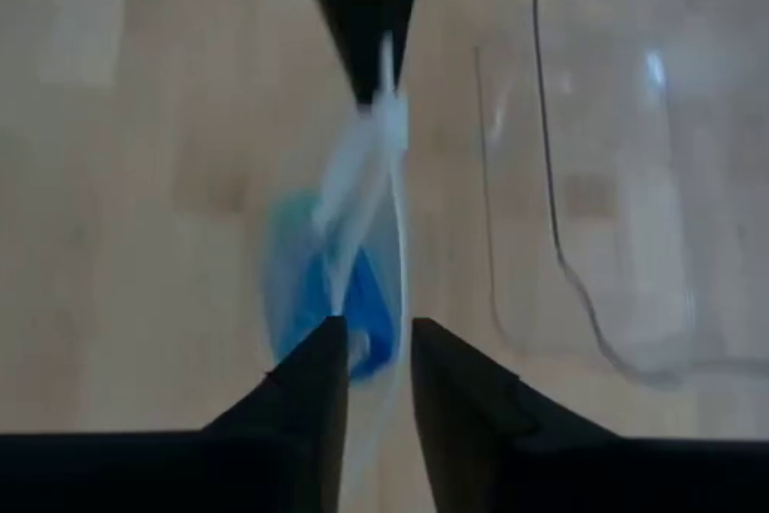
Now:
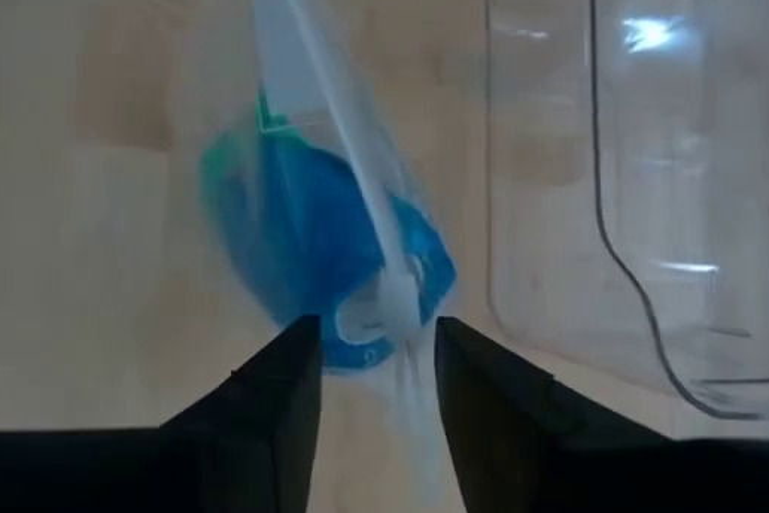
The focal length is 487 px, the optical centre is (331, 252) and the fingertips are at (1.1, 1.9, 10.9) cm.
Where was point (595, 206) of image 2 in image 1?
[553, 237]
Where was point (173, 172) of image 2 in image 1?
[247, 230]
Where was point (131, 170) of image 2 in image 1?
[216, 230]
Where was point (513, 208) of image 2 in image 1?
[506, 242]
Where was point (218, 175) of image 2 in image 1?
[279, 230]
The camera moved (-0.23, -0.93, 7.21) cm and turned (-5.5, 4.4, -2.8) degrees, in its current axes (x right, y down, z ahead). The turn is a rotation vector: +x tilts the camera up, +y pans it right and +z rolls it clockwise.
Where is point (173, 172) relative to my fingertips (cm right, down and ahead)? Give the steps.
In image 1: (247, 230)
Lens distortion: small
Corrected for the turn = (247, 230) rotated by (5.5, -4.4, 2.8) degrees = (209, 177)
Parallax in x = 209 - 173 = 36 px
Pixels from centre = 209 - 331 = -122 px
Depth = (focal length · move right - pixels from centre · move ahead) / parallax = (487 · (-0.23) - (-122) · 7.21) / 36 = (-112.01 - (-879.62)) / 36 = 767.61 / 36 = 21.3 cm
Right of the camera = (x - centre x) · depth / focal length = (173 - 331) · 21.3 / 487 = -6.9 cm
Down from the camera = (y - centre y) · depth / focal length = (172 - 252) · 21.3 / 487 = -3.5 cm
Offset = (right, down, depth) - fingertips = (-6.9, -3.5, 21.3) - (1.1, 1.9, 10.9) = (-8.0, -5.4, 10.4) cm
Is that point where the fingertips would close? no
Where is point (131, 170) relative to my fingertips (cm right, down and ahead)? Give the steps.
In image 1: (216, 230)
Lens distortion: small
Corrected for the turn = (216, 230) rotated by (5.5, -4.4, 2.8) degrees = (177, 175)
Parallax in x = 177 - 131 = 46 px
Pixels from centre = 177 - 331 = -154 px
Depth = (focal length · move right - pixels from centre · move ahead) / parallax = (487 · (-0.23) - (-154) · 7.21) / 46 = (-112.01 - (-1110.34)) / 46 = 998.33 / 46 = 21.7 cm
Right of the camera = (x - centre x) · depth / focal length = (131 - 331) · 21.7 / 487 = -8.9 cm
Down from the camera = (y - centre y) · depth / focal length = (170 - 252) · 21.7 / 487 = -3.7 cm
Offset = (right, down, depth) - fingertips = (-8.9, -3.7, 21.7) - (1.1, 1.9, 10.9) = (-10.0, -5.6, 10.8) cm
Is that point where the fingertips would close? no
